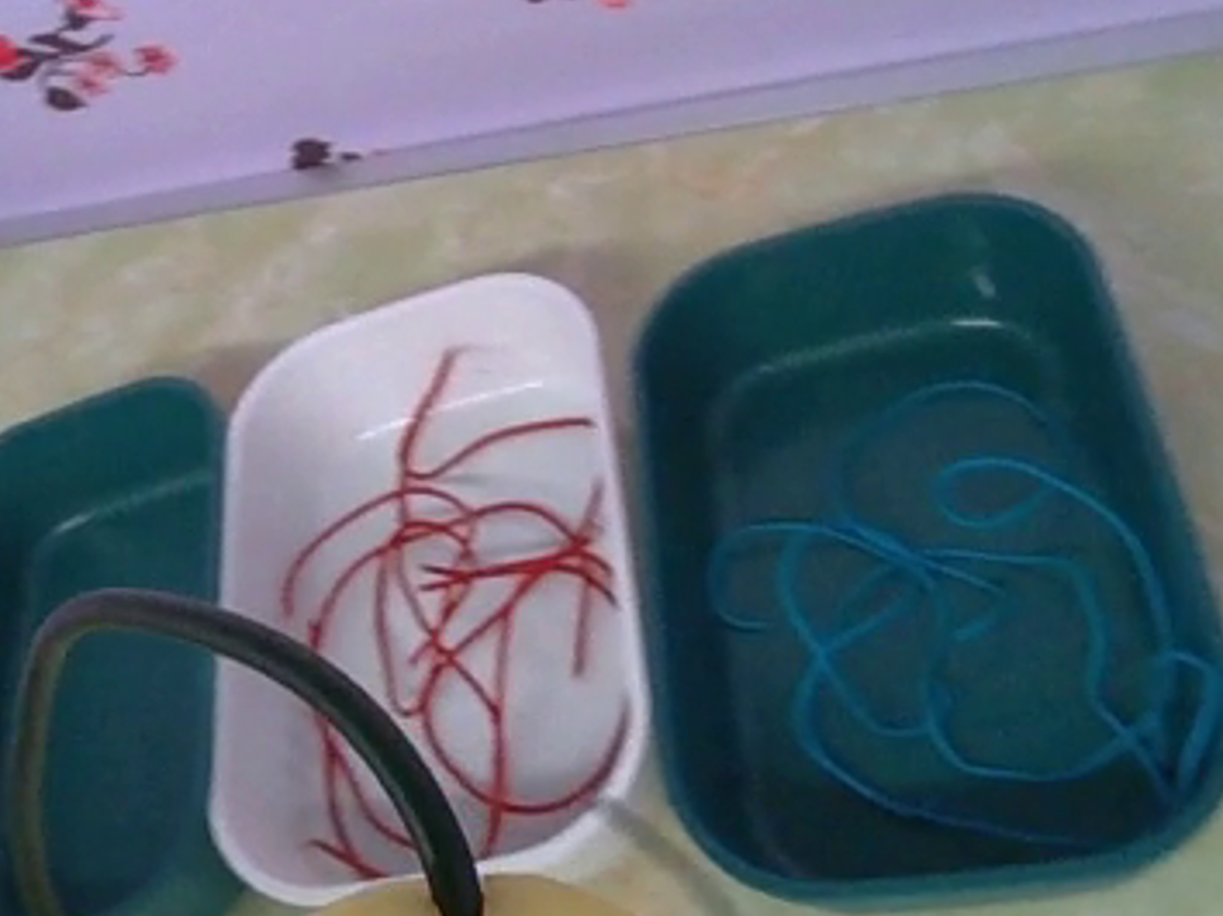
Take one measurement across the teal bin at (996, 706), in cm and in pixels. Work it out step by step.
True size ≈ 16.4 cm
Edges: (646, 613), (1181, 506)
Apparent size = √((1181 - 646)² + (613 - 506)²) = 546 px
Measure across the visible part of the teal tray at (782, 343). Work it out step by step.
True size ≈ 16.4 cm
Edges: (646, 614), (1182, 506)
Apparent size = √((1182 - 646)² + (614 - 506)²) = 547 px
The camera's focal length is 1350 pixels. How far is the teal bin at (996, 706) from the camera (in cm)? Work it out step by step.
Depth = focal length × true size / apparent size = 1350 × 16.4 / 546 = 40.5 cm
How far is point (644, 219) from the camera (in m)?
0.628
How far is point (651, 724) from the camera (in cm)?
42.7
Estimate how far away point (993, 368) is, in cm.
51.0
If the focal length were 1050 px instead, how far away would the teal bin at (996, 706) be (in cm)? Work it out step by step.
Depth = focal length × true size / apparent size = 1050 × 16.4 / 546 = 31.5 cm
